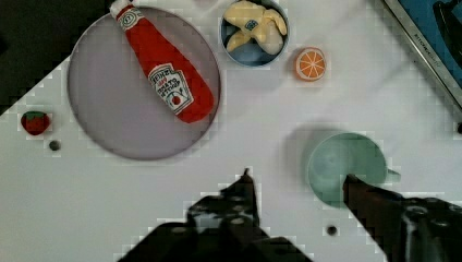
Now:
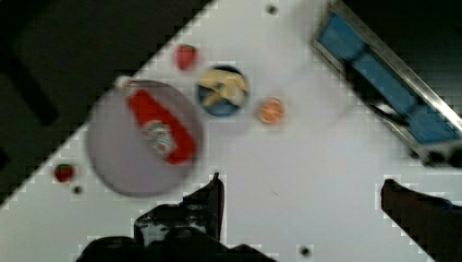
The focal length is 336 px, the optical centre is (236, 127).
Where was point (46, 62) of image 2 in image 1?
hidden
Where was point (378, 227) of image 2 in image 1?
out of view
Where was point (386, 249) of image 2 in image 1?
out of view
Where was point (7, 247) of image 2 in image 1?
out of view
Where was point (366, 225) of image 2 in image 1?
out of view
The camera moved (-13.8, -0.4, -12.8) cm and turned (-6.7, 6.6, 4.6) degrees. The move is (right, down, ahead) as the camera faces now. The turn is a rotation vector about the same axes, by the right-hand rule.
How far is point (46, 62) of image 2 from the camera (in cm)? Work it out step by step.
In image 1: hidden, so can't triangulate
Depth by eye ≈ 151.2 cm
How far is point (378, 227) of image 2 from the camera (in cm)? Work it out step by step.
In image 1: out of view, so can't triangulate
Depth by eye ≈ 65.7 cm
